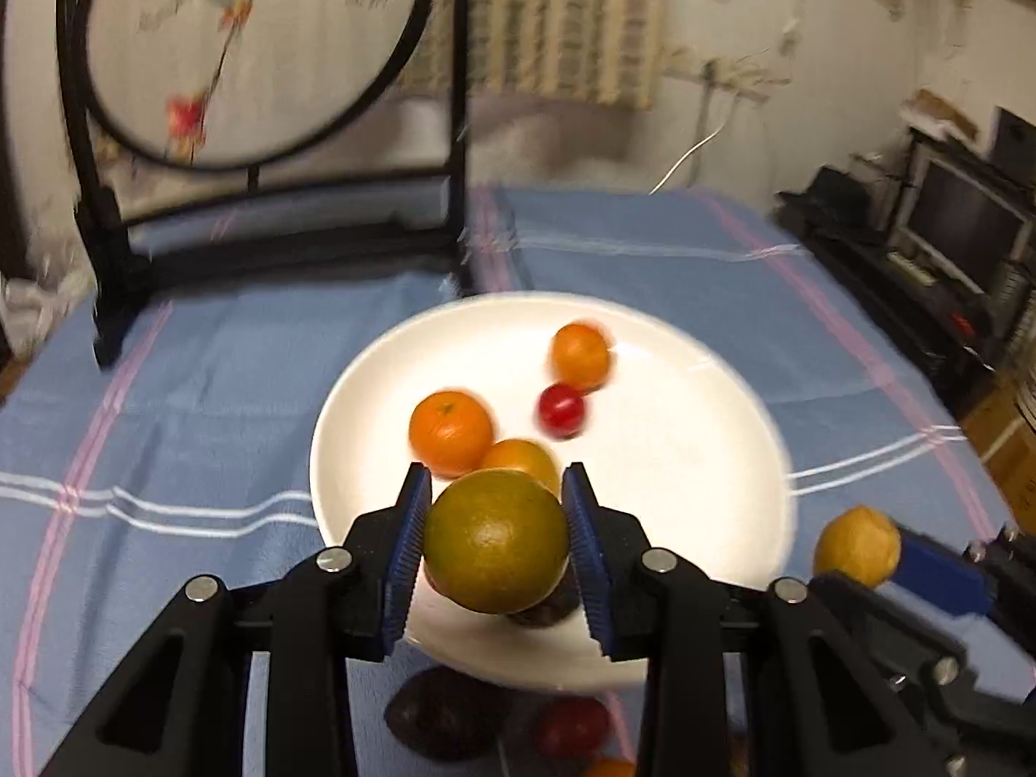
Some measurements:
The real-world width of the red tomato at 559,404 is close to 28 mm.
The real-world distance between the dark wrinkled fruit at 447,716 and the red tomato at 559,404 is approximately 169 mm.
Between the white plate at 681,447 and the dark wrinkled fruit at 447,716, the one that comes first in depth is the dark wrinkled fruit.
